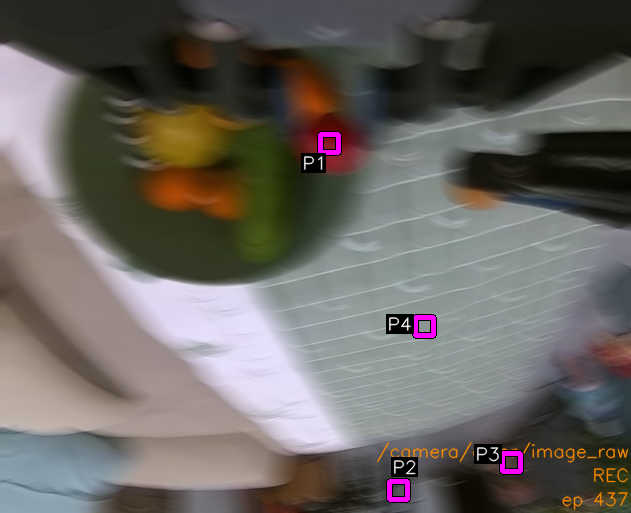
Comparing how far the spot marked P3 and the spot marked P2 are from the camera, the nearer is the spot marked P2.
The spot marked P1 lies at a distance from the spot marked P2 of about 3427mm.
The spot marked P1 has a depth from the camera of 136mm.
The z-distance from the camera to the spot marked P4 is 529mm.
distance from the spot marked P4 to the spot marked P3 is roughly 4368mm
